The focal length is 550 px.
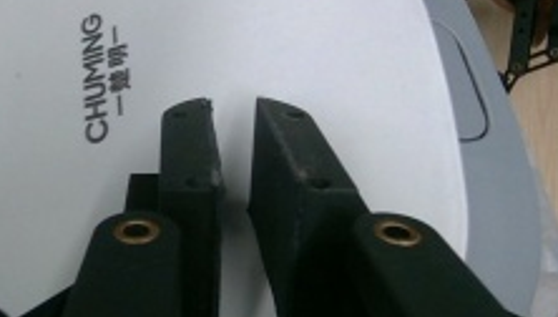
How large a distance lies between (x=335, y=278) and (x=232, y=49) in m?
0.06

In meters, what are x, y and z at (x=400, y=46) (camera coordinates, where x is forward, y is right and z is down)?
(0.115, 0.024, -0.023)

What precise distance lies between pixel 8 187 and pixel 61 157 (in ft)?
0.05

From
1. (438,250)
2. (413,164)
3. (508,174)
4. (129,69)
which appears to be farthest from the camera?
(508,174)

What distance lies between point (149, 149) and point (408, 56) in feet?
0.18

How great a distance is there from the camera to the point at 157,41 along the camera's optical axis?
130 mm

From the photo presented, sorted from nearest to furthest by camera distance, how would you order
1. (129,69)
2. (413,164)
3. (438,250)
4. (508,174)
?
(438,250), (413,164), (129,69), (508,174)

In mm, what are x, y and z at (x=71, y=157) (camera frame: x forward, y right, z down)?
(120, -48, 0)

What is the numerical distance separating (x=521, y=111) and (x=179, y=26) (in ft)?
1.31

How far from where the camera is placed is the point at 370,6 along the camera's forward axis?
12.1cm

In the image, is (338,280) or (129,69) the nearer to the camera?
(338,280)

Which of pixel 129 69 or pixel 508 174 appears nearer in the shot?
pixel 129 69

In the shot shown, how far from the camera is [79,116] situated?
0.411 ft

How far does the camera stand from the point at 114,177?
0.376 ft

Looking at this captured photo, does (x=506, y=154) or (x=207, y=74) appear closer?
(x=207, y=74)

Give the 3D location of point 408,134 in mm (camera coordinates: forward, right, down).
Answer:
(106, 23, -5)

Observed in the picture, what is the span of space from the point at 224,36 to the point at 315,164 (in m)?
0.05

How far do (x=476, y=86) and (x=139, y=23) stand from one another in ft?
0.34

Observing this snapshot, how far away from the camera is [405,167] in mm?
104

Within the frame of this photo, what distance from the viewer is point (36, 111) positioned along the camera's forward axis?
0.13 metres

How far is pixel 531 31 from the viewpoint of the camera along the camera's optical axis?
1.216 ft

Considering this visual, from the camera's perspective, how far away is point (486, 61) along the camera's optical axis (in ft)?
0.59

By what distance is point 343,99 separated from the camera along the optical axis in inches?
4.39
